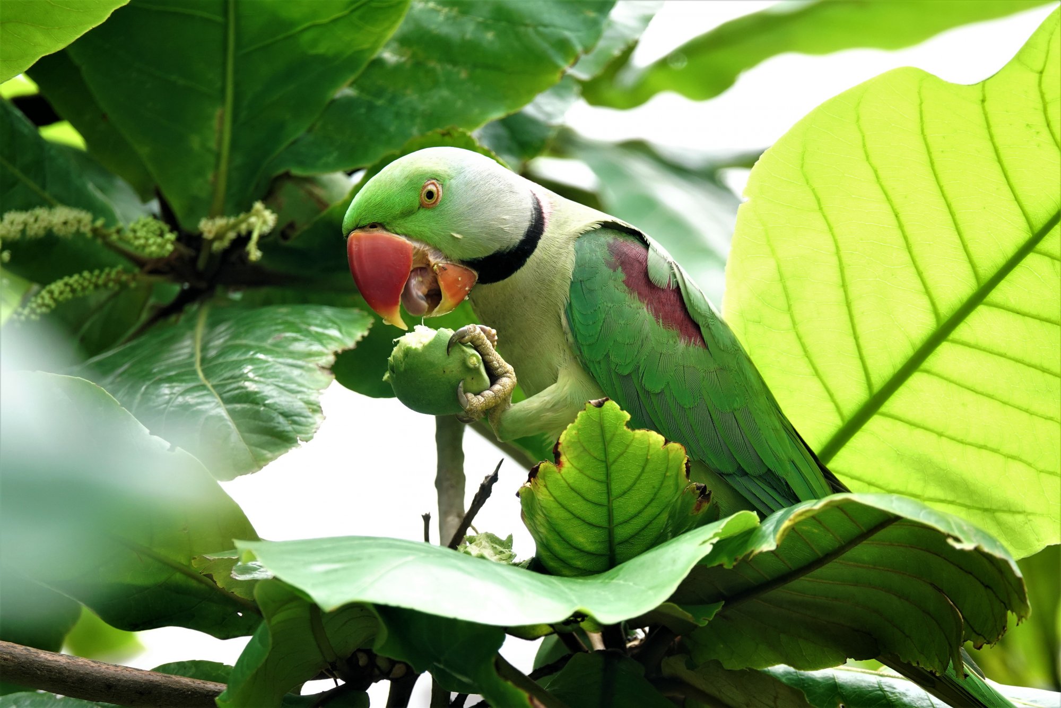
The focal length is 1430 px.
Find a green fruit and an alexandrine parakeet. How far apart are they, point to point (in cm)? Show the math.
Green fruit: pixel (434, 371), depth: about 48.4 cm
Alexandrine parakeet: pixel (576, 317), depth: about 56.4 cm
Offset across the image: about 5.5 cm
Depth offset = 56.4 - 48.4 = 8.0 cm
Total distance = sqrt(offset across the image^2 + depth offset^2) = sqrt(5.5^2 + 8.0^2) = 9.7 cm
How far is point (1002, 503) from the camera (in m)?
0.541
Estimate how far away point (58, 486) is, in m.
0.475
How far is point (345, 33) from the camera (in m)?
0.607
